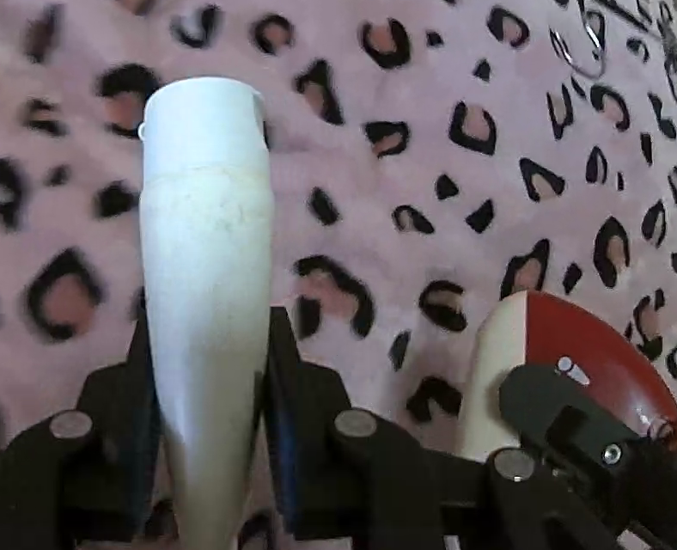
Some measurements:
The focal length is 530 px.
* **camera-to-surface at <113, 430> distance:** 8.1 cm.
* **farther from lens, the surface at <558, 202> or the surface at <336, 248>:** The surface at <558, 202>.
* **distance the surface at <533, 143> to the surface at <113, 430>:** 26.7 cm.
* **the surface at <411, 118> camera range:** 25.8 cm.
